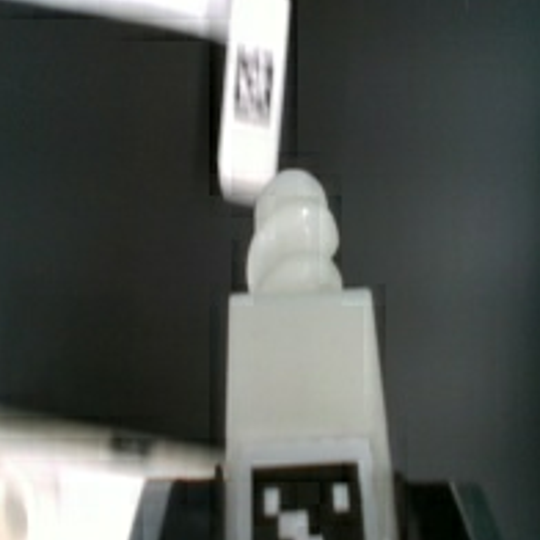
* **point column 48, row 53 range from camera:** 253 millimeters
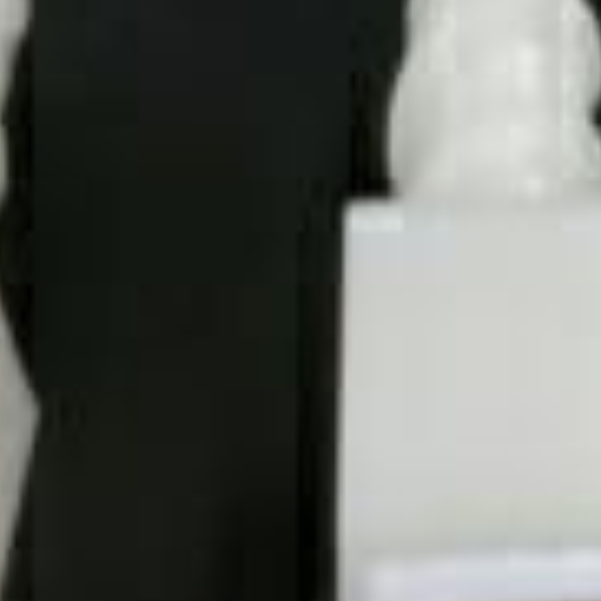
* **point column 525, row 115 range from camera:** 87 millimeters
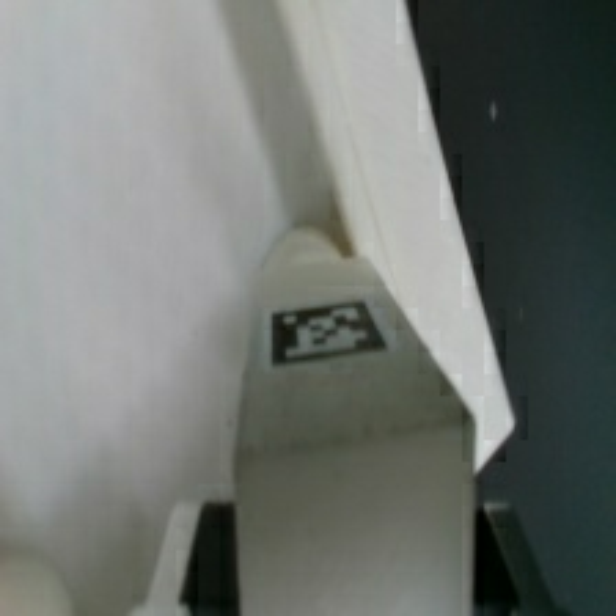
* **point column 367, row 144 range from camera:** 114 millimeters
